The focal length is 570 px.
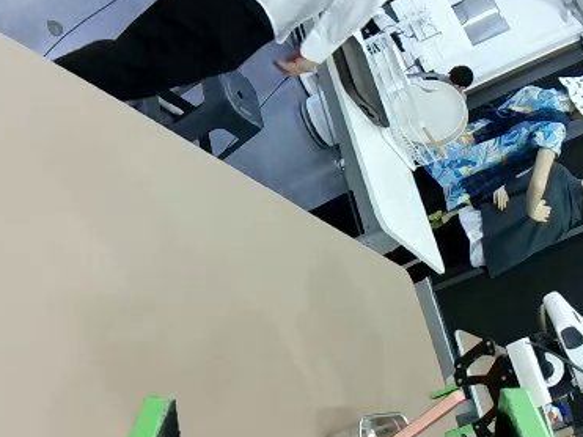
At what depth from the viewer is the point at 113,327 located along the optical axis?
44.8 cm

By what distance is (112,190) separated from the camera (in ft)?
1.71

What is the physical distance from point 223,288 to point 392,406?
0.44m

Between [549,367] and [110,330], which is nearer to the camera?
[110,330]

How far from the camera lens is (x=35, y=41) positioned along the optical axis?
1.74 metres

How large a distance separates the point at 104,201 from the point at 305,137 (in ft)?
10.46

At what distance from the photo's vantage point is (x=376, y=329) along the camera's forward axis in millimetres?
985

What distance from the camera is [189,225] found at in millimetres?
611

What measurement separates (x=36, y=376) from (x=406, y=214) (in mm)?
1390

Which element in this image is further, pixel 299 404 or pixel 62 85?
pixel 299 404

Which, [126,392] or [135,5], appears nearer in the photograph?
[126,392]

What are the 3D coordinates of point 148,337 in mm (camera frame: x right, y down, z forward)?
(-125, 102, 479)

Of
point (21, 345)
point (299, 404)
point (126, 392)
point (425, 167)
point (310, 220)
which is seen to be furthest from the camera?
point (425, 167)

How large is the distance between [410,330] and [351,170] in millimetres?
482

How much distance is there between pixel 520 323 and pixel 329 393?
108.80 inches

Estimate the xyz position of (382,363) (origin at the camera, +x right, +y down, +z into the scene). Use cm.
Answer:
(15.3, 24.6, 93.8)

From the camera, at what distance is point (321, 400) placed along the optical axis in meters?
0.70

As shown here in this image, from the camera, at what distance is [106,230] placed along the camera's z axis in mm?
489

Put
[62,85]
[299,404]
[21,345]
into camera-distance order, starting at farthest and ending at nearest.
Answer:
[299,404] → [62,85] → [21,345]

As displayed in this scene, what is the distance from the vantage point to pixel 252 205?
2.502ft

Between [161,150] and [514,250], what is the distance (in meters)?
2.54

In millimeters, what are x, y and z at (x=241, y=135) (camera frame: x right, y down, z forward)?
(-192, -313, 2150)

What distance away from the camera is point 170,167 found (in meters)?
0.63
